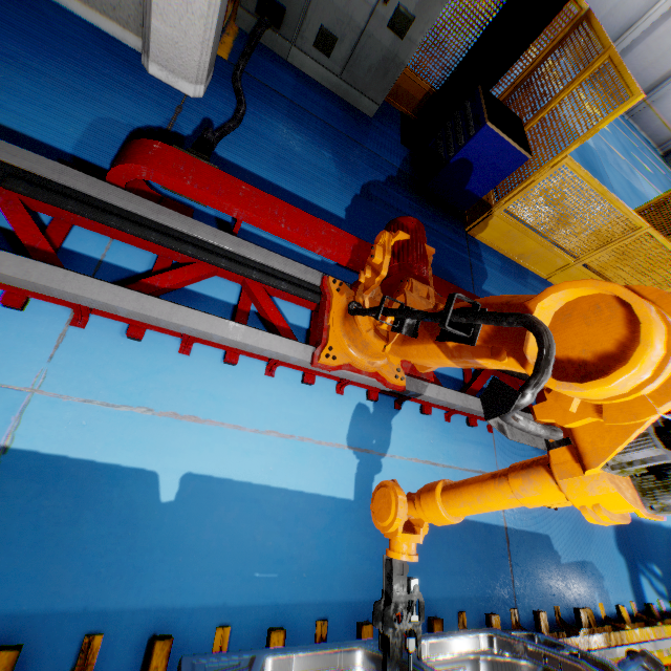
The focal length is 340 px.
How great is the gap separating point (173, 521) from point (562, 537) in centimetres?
402

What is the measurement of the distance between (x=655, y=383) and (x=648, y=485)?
0.35 m

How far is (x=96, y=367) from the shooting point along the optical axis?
83.7 inches

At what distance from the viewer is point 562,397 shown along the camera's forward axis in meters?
1.02

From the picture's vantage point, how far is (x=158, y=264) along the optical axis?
2498mm

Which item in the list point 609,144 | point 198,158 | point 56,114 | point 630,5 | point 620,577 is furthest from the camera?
point 630,5

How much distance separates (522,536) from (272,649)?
9.56 ft

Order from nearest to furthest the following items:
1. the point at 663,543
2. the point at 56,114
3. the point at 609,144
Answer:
the point at 56,114
the point at 663,543
the point at 609,144

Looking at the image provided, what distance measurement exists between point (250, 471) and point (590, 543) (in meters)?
4.16

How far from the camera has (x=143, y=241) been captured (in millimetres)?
2404

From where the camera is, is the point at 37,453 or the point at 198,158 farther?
the point at 198,158

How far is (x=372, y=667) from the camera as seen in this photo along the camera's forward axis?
1.66 m

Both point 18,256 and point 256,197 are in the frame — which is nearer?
point 18,256

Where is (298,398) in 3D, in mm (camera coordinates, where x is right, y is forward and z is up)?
(-304, 2736, -517)

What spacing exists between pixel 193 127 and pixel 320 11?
2.29 metres

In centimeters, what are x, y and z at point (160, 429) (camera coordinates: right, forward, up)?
(-113, 217, -61)

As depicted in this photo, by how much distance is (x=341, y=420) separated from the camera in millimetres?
2859

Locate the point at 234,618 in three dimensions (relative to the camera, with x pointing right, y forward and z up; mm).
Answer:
(-604, 2004, -1688)

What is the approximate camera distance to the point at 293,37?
4.20 m

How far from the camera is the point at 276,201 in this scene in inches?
102

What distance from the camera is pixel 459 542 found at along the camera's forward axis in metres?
3.00

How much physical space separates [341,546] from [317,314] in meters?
1.86
